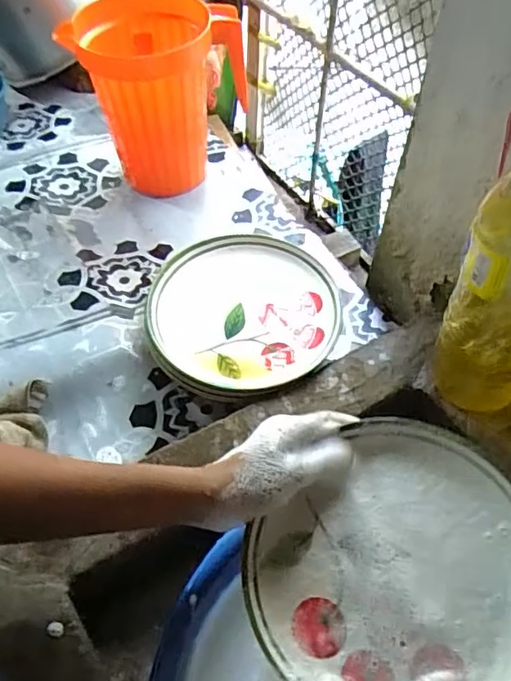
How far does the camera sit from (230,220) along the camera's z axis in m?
0.812

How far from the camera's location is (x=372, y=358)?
606 millimetres

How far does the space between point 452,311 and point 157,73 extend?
452 millimetres

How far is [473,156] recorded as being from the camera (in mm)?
523

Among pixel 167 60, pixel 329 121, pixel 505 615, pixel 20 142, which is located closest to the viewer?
pixel 505 615

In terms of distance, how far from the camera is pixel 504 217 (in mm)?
489

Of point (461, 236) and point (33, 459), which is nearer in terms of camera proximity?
point (33, 459)

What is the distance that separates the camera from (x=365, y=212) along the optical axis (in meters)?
0.829

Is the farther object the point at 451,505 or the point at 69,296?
the point at 69,296

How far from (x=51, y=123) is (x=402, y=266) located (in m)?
0.698

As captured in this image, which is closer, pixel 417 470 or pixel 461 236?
pixel 417 470

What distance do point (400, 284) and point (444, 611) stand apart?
0.384 meters

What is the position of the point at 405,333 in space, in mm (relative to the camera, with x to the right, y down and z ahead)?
(166, -8, 621)

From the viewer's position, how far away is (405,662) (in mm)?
381

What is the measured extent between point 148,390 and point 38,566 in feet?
0.697

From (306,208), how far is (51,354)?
485 millimetres

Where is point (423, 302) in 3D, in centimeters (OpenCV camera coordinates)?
(19.8, -4.4, 66.3)

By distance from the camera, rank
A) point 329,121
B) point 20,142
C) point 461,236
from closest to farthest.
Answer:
point 461,236 → point 329,121 → point 20,142

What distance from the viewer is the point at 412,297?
0.669 meters

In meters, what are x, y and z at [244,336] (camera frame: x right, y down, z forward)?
(-0.012, -0.004, 0.619)

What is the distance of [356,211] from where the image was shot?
2.758 feet

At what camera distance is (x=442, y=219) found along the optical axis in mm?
585

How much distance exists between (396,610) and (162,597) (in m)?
0.232
